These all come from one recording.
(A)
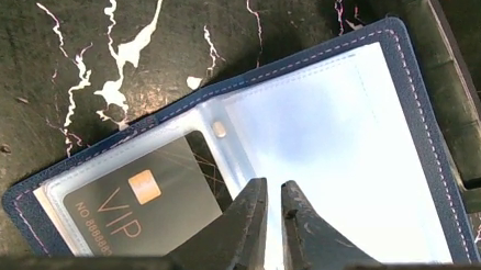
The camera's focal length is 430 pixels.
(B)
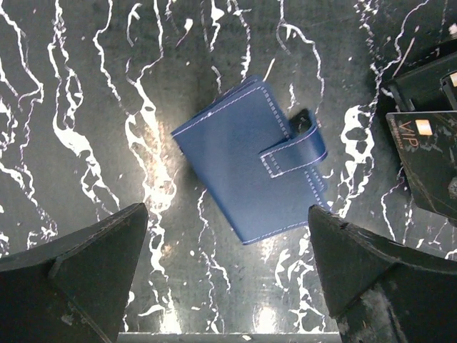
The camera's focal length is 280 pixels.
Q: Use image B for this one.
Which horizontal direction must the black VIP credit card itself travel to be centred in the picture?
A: Left.
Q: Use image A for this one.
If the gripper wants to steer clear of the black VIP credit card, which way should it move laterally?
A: Right.
